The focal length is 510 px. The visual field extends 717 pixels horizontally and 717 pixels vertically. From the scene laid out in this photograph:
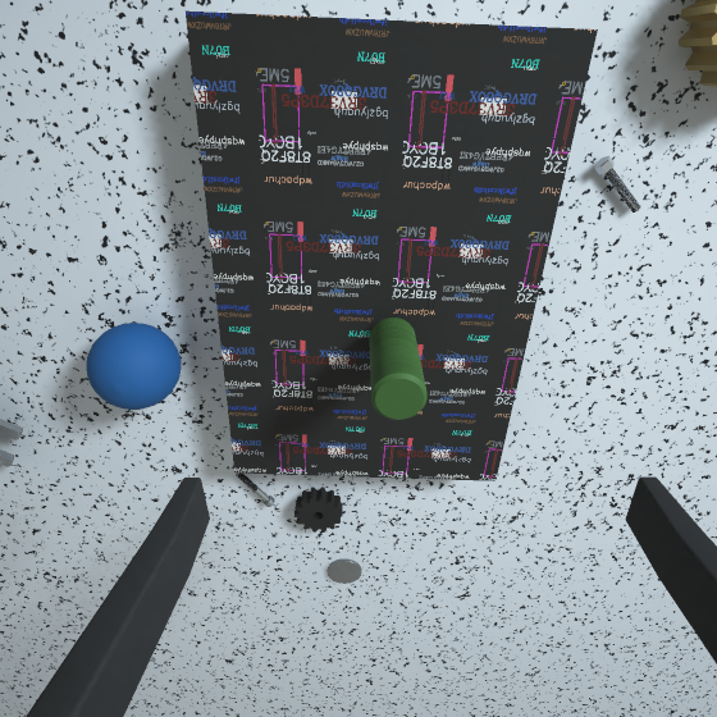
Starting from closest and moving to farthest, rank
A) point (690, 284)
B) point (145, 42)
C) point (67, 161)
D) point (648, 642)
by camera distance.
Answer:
point (145, 42) < point (67, 161) < point (690, 284) < point (648, 642)

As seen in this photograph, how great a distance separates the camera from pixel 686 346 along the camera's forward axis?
0.863 ft

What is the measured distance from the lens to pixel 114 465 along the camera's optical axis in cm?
30.4

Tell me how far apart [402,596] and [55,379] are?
0.862 feet

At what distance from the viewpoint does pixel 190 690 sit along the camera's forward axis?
1.388 feet

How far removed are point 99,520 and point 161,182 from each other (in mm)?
221

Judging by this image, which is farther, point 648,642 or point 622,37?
point 648,642

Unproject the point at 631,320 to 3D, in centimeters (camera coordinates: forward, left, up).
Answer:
(25.6, -13.6, 1.9)

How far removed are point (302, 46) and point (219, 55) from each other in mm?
29

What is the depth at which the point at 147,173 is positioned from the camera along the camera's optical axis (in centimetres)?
22.2

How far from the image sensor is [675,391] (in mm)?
277

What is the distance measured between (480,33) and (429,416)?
16.2cm

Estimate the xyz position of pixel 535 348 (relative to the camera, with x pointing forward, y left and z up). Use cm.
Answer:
(26.4, -9.1, 0.5)

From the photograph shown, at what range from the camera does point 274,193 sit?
204mm

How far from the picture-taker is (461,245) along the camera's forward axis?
0.21 m

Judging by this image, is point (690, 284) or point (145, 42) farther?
point (690, 284)

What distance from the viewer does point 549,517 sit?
0.32m

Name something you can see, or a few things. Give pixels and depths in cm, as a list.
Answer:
- cylinder (396, 370): 18.9 cm
- coin (345, 571): 34.7 cm
- gear (318, 510): 30.8 cm
- book (378, 227): 21.0 cm
- bolt (616, 182): 21.9 cm
- ball (133, 366): 22.7 cm
